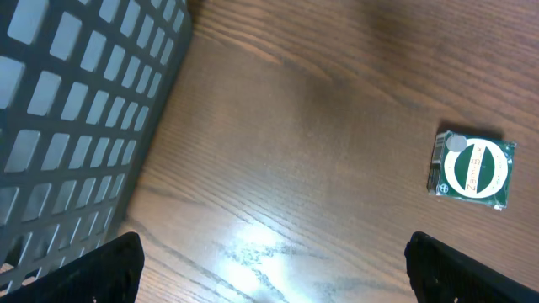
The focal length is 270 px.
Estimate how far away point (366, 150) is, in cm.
29.5
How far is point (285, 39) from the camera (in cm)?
31.3
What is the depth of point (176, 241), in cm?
31.7
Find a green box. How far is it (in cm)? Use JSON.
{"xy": [472, 159], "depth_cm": 25.7}
